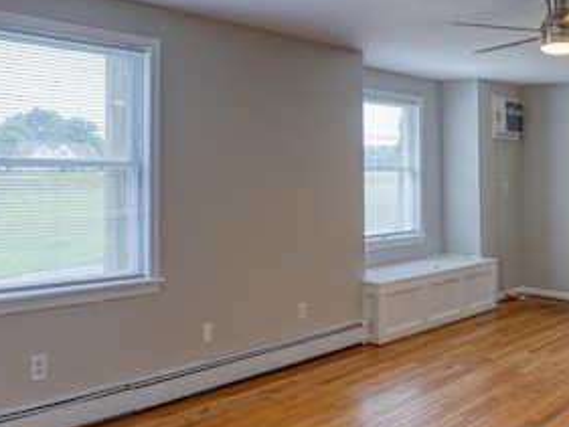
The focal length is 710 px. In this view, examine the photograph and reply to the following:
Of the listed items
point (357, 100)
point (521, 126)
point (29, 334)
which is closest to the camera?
point (29, 334)

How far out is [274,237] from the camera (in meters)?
4.98

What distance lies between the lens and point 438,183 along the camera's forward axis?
7178 mm

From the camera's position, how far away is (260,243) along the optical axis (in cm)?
489

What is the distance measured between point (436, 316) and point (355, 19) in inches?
117

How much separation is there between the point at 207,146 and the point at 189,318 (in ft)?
3.49

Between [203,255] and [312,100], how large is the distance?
1474 millimetres

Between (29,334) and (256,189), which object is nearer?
(29,334)

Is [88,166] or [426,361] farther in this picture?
[426,361]

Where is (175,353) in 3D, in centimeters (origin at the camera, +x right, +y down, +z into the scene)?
(-64, 82, 443)

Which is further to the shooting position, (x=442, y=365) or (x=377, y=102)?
(x=377, y=102)

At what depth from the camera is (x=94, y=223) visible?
4.06m

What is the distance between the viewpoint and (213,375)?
4628 mm

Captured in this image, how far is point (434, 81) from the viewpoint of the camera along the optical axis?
7.05 m

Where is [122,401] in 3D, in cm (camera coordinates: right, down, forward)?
(-89, 103, 418)

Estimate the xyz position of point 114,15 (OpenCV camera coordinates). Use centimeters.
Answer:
(-95, -112, 397)

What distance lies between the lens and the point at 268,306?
16.3ft

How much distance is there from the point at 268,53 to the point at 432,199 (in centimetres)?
295

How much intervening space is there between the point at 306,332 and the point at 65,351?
1887mm

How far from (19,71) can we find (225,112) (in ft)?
4.43

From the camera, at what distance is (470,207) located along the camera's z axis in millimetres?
7023

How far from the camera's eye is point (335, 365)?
5180mm

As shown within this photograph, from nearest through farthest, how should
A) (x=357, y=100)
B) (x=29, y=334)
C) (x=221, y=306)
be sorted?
(x=29, y=334) < (x=221, y=306) < (x=357, y=100)
